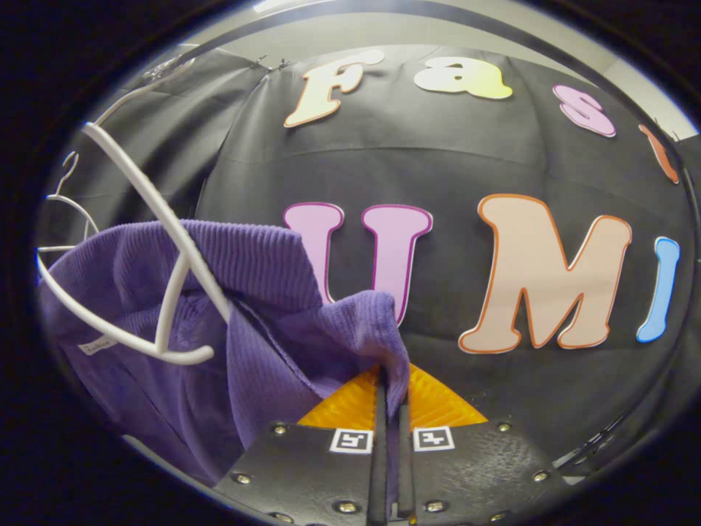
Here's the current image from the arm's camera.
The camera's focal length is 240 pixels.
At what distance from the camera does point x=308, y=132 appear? 18.7 inches
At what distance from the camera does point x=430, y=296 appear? 13.6 inches
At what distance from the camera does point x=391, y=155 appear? 15.2 inches
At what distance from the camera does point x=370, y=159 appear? 15.8 inches
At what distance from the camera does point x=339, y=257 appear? 16.2 inches
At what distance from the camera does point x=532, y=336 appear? 11.1 inches
